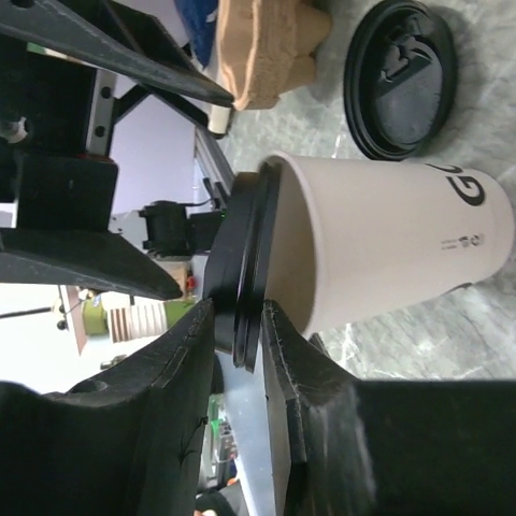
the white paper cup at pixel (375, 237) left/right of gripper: right
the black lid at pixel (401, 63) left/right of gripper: right
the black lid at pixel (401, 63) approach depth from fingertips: 17.0 cm
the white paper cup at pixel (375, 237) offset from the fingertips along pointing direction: 2.7 cm
